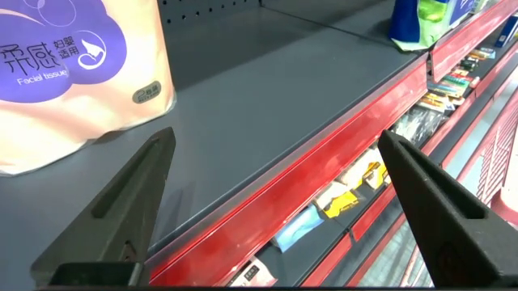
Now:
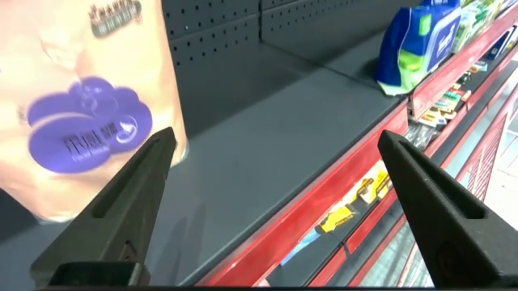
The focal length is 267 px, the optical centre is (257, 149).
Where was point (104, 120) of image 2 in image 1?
[59, 32]
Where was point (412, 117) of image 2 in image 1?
[431, 78]
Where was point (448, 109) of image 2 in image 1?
[457, 95]
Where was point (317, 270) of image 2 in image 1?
[320, 259]
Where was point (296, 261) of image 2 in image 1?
[298, 248]
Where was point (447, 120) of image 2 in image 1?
[456, 106]
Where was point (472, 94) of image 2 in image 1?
[480, 81]
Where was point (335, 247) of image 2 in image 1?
[340, 234]
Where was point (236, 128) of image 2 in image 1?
[232, 81]
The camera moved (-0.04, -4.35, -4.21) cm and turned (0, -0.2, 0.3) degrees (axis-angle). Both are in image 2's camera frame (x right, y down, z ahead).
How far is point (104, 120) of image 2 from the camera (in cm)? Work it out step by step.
In image 1: (59, 32)
Lens distortion: small
Corrected for the turn = (59, 32) rotated by (0, 0.2, -0.3) degrees = (60, 33)
Disparity in y = 33 − 120 = -87 px
Pixels from centre = 33 − 149 = -116 px
Depth = (focal length × move down − pixels from centre × move ahead) / disparity = (267 × (-4.35) − (-116) × (-4.21)) / (-87) = (-1161.45 − 488.36) / (-87) = -1649.81 / (-87) = 19.0 cm
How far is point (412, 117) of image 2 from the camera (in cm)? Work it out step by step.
In image 1: (431, 78)
Lens distortion: small
Corrected for the turn = (431, 78) rotated by (0, 0.2, -0.3) degrees = (432, 77)
Disparity in y = 77 − 117 = -40 px
Pixels from centre = 77 − 149 = -72 px
Depth = (focal length × move down − pixels from centre × move ahead) / disparity = (267 × (-4.35) − (-72) × (-4.21)) / (-40) = (-1161.45 − 303.12) / (-40) = -1464.57 / (-40) = 36.6 cm
